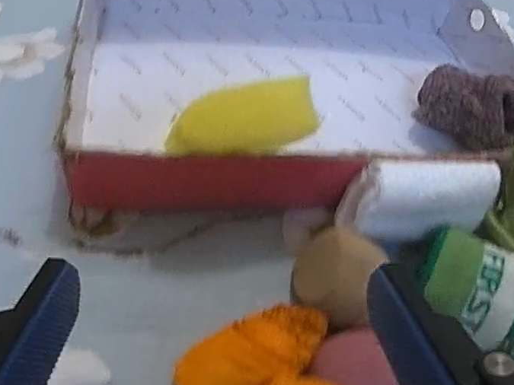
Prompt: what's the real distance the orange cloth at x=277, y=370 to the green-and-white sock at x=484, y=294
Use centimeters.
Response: 10.0cm

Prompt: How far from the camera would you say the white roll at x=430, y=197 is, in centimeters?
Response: 19.2cm

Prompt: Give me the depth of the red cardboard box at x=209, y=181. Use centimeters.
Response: 20.0cm

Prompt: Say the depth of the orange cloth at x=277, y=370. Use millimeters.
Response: 154mm

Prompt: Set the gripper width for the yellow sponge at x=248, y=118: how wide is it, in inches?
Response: 1.1in

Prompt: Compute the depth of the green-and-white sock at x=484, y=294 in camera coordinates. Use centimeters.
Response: 17.6cm

